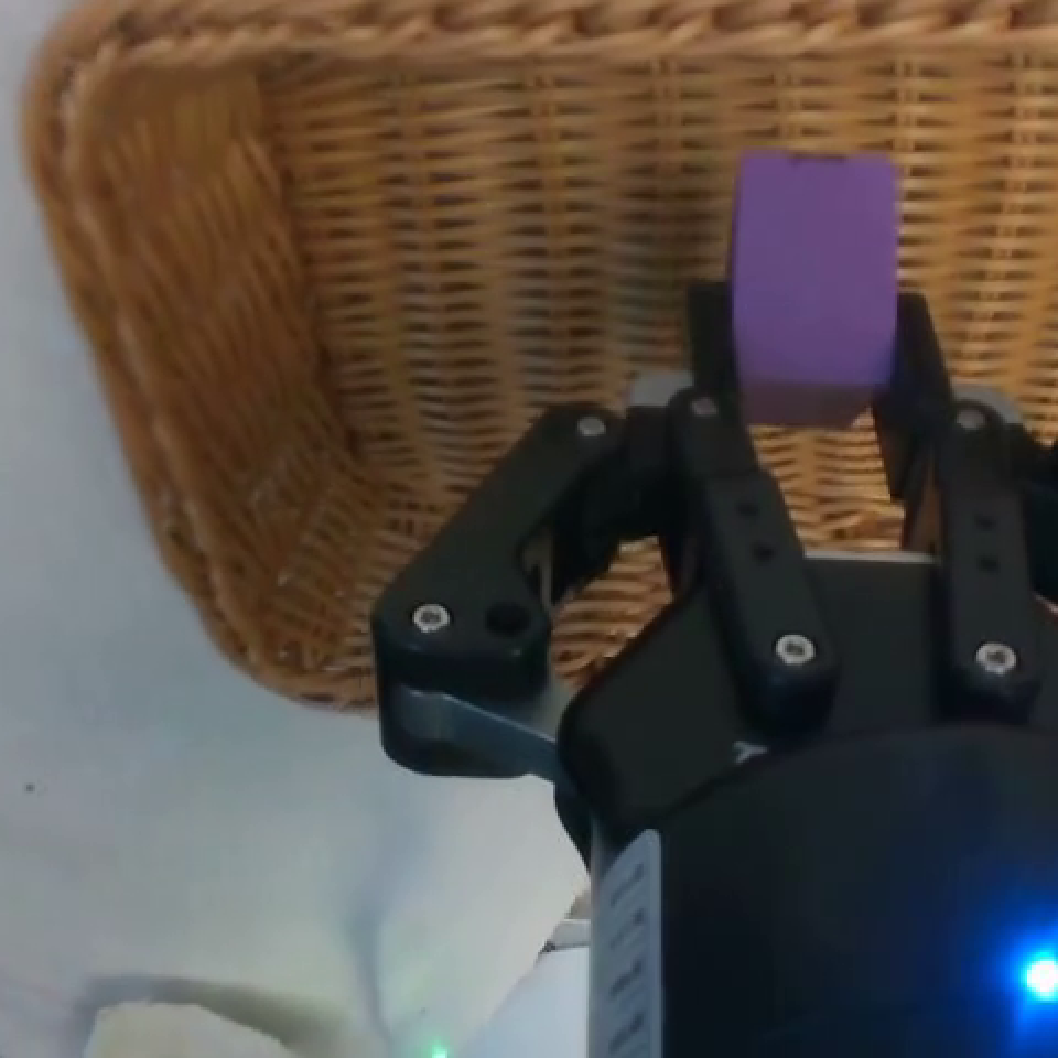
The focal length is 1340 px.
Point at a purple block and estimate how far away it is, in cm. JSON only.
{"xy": [816, 219], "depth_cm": 21.2}
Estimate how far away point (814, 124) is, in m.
0.29
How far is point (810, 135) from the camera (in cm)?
29.1
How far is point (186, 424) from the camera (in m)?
0.29
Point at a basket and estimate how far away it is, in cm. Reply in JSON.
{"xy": [360, 232], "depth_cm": 30.6}
